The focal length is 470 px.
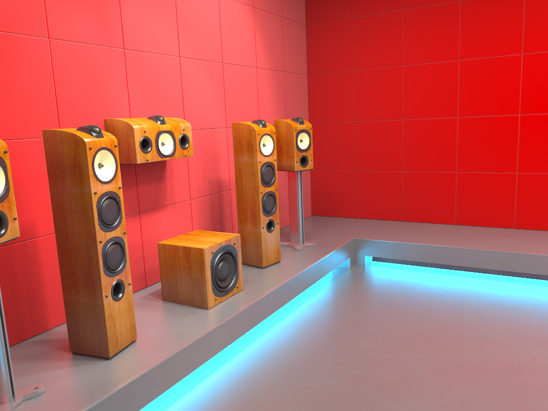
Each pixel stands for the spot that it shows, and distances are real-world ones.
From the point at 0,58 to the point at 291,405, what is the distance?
2101 mm

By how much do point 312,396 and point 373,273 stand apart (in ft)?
6.19

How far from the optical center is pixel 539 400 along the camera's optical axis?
6.99ft

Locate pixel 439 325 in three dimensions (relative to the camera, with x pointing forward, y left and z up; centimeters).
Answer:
(293, -102, -74)

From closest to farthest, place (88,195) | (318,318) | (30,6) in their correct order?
(88,195) → (30,6) → (318,318)

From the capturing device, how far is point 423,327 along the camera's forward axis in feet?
9.54

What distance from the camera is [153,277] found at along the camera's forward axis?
316cm

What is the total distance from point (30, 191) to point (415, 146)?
3392 millimetres

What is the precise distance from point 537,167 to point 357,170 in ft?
5.29

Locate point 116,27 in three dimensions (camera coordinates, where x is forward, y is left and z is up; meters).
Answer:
(2.79, 0.93, 1.05)

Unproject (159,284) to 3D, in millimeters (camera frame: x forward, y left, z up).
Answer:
(3160, 764, -526)

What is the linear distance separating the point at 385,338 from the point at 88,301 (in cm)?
167

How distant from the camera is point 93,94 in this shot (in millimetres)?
2675

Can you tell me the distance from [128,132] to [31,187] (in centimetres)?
58

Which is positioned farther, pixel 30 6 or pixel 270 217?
pixel 270 217

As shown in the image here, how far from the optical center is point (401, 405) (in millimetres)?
2135

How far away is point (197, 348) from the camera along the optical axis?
234 cm

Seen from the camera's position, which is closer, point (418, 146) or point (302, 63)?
point (418, 146)

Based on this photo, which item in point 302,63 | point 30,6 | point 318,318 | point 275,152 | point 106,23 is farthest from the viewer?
point 302,63

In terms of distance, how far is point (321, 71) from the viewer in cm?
488

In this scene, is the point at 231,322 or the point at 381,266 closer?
the point at 231,322

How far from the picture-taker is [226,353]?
269 centimetres

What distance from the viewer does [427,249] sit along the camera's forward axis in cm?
385
